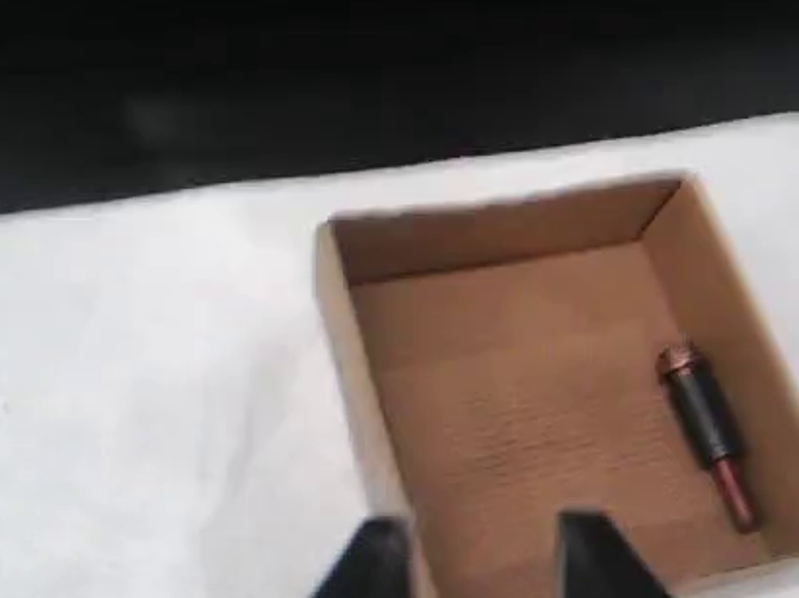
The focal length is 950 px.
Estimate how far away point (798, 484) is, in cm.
32.0
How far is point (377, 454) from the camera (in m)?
0.30
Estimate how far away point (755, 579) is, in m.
0.33
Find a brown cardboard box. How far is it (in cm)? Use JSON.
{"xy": [499, 330], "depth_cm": 34.7}
